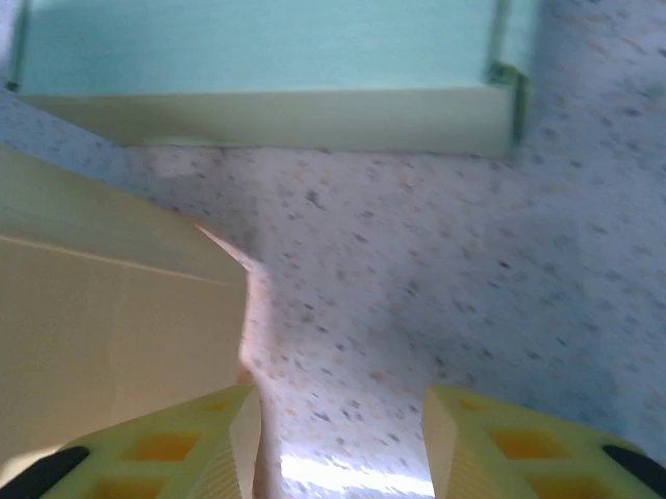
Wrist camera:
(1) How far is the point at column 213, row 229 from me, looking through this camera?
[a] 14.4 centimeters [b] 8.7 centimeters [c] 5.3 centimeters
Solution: [a] 14.4 centimeters
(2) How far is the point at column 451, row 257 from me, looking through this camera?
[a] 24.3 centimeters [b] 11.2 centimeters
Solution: [b] 11.2 centimeters
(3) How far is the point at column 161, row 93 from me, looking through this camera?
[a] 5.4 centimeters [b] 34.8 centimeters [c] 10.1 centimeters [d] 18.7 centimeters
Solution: [c] 10.1 centimeters
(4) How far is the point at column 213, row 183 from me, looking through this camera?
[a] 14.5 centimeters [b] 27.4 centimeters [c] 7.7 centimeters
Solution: [a] 14.5 centimeters
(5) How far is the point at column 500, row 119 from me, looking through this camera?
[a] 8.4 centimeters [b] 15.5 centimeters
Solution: [a] 8.4 centimeters
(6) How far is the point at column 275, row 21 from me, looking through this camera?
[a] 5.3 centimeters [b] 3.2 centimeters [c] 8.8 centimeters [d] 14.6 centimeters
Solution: [c] 8.8 centimeters
